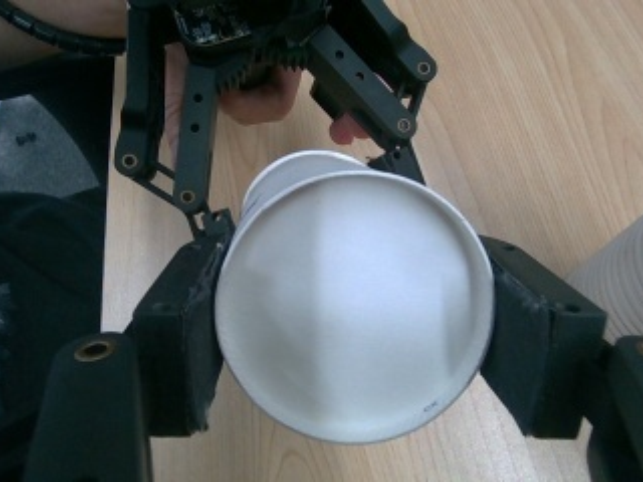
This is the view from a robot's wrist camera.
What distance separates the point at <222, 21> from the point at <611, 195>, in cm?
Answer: That's roughly 24.2 cm.
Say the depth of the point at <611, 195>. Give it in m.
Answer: Around 0.261 m.
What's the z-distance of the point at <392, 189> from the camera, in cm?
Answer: It's roughly 8.5 cm from the lens.
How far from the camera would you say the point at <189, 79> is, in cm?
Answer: 14.3 cm from the camera.
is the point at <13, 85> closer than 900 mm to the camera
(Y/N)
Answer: Y.
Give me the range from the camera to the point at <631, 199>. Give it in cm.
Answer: That's 26.0 cm.
